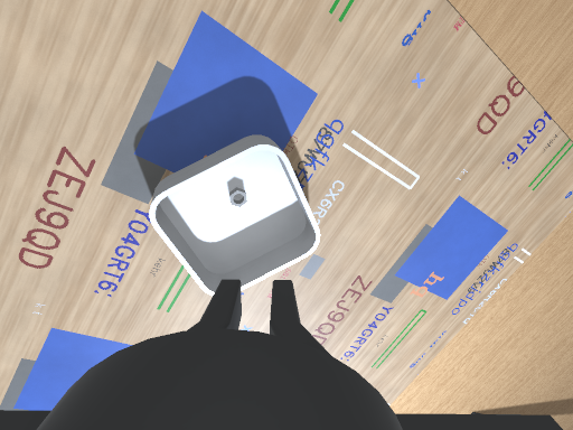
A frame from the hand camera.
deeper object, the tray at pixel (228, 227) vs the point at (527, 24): point at (527, 24)
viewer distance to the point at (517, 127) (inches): 15
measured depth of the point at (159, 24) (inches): 10
